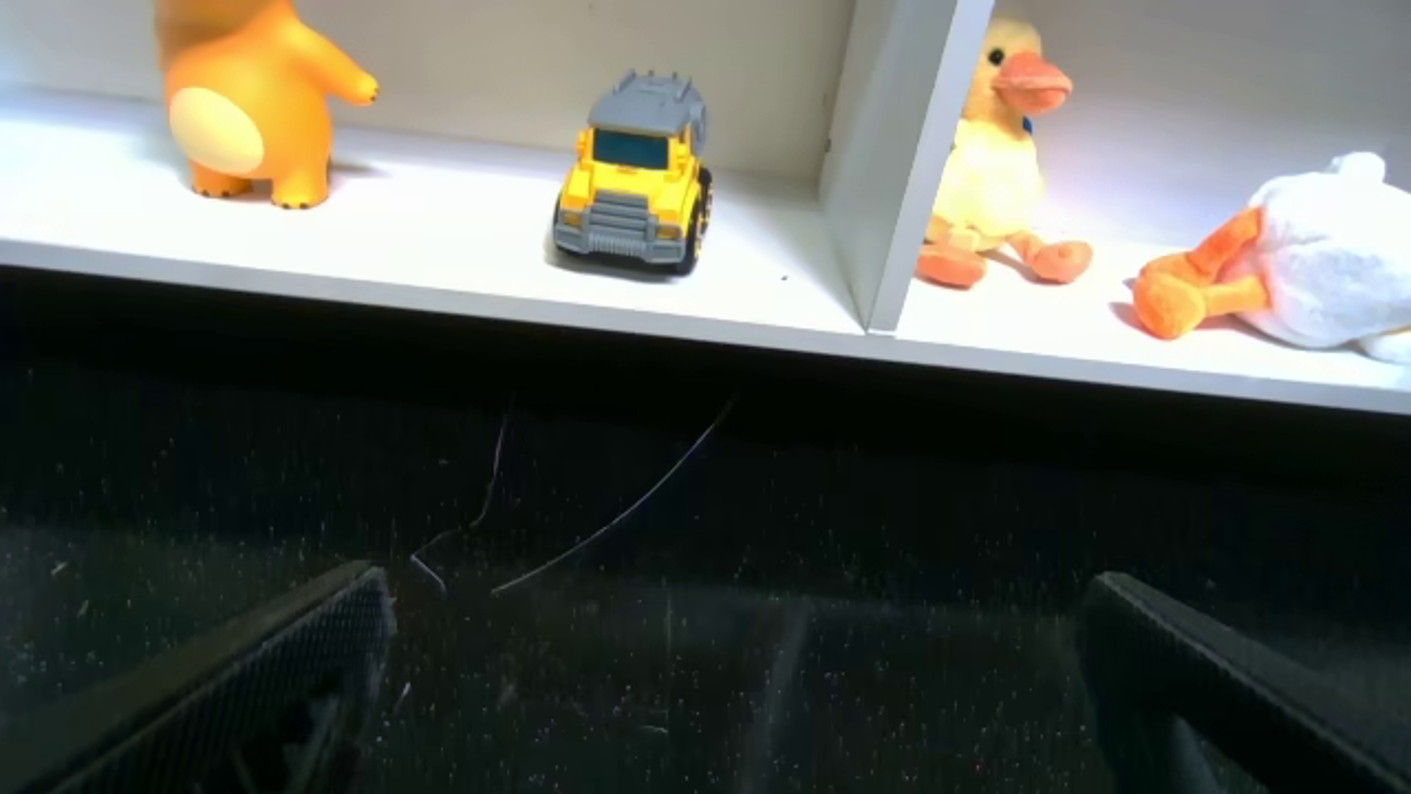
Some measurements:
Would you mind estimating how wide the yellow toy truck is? 5.9 cm
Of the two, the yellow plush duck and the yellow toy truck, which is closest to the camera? The yellow toy truck
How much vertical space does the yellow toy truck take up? 6.8 cm
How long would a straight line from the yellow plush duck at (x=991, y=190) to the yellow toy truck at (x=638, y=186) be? 17.4 cm
